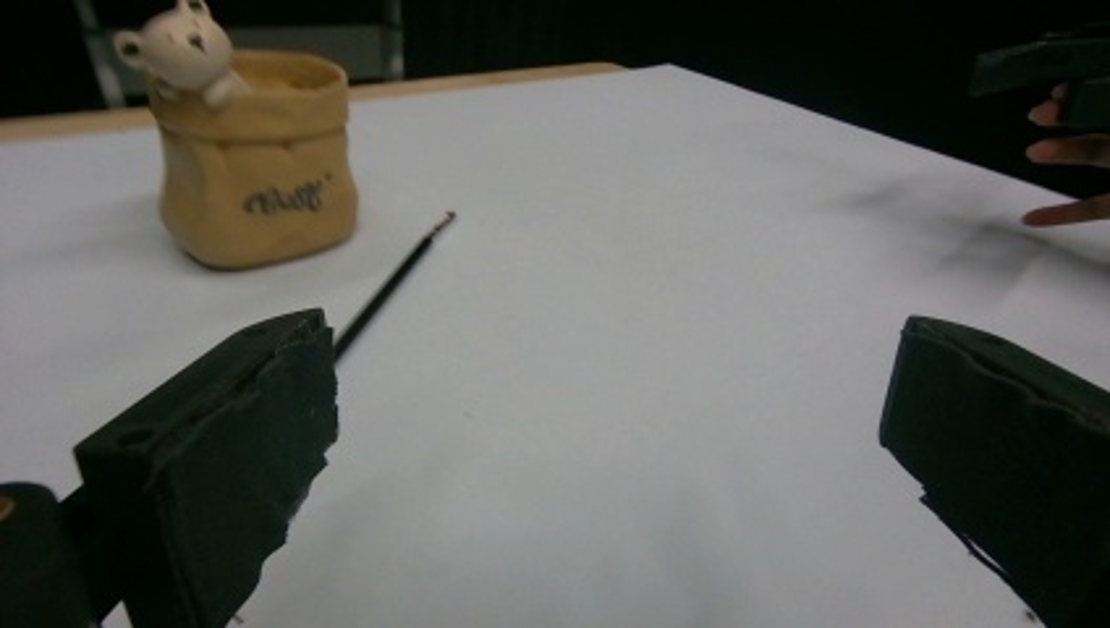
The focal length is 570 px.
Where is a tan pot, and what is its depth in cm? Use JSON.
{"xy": [260, 194], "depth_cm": 23.4}
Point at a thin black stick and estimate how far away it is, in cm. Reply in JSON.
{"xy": [422, 247], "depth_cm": 28.7}
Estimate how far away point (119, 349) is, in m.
0.20
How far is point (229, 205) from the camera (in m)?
0.23
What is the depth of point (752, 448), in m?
0.21
